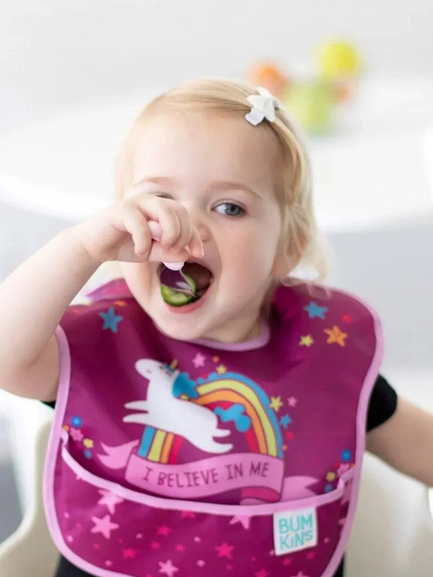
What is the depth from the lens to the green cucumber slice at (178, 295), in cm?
180.8
